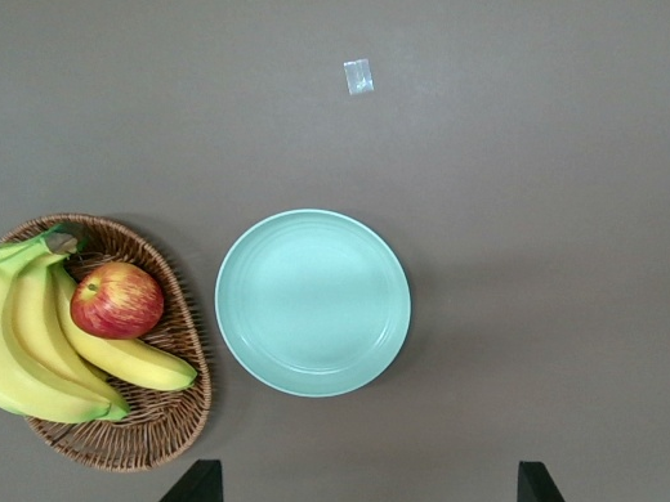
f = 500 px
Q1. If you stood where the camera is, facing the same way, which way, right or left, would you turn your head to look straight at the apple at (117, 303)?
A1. left

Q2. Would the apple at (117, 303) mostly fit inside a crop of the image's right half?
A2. no

